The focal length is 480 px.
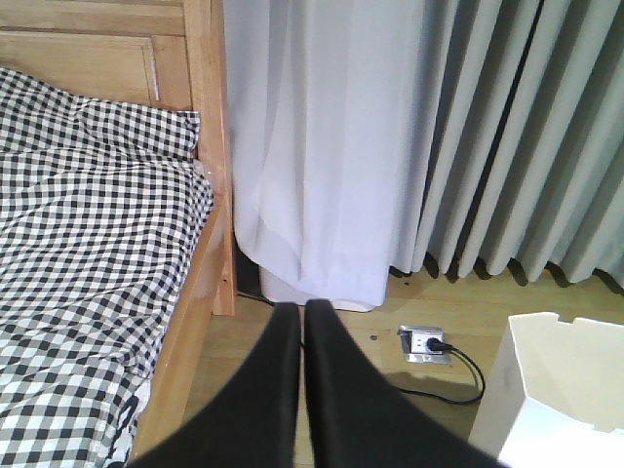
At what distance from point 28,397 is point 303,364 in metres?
0.491

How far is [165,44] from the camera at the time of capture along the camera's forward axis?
93.8 centimetres

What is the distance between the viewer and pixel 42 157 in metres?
0.857

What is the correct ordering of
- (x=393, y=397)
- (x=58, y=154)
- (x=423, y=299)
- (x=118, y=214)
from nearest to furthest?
(x=393, y=397)
(x=118, y=214)
(x=58, y=154)
(x=423, y=299)

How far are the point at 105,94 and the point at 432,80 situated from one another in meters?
0.729

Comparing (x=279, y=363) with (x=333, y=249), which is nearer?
(x=279, y=363)

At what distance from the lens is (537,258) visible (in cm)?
144.5

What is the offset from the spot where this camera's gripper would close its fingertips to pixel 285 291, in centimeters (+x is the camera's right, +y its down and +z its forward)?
(-4.6, 18.8, 123.0)

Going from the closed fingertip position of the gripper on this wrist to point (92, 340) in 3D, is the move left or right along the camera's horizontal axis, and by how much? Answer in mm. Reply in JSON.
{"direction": "left", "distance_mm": 245}

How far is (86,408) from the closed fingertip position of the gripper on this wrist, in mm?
469

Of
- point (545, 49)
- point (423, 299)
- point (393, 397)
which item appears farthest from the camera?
point (423, 299)

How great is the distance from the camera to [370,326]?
136.0 centimetres

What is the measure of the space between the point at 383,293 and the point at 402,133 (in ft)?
1.523

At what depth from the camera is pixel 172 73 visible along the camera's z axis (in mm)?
974

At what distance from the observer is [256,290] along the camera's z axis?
141.2 centimetres

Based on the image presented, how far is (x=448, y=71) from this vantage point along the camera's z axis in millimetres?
1160

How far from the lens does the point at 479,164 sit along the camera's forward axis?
127.1cm

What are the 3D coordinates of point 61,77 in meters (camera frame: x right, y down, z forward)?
(-0.482, -0.273, 0.977)

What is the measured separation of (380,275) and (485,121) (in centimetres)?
47.3

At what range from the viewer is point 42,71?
969 millimetres

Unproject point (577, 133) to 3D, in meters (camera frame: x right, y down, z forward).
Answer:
(0.712, -0.207, 1.257)

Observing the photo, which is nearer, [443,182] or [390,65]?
[390,65]

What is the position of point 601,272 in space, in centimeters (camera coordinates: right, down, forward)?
(96.9, 19.2, 157.6)

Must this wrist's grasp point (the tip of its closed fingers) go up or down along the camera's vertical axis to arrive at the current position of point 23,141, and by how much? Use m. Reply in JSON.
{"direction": "up", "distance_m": 0.158}

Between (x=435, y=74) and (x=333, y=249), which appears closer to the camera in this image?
(x=435, y=74)

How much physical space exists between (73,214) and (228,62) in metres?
0.457

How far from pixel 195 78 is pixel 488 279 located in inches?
43.18
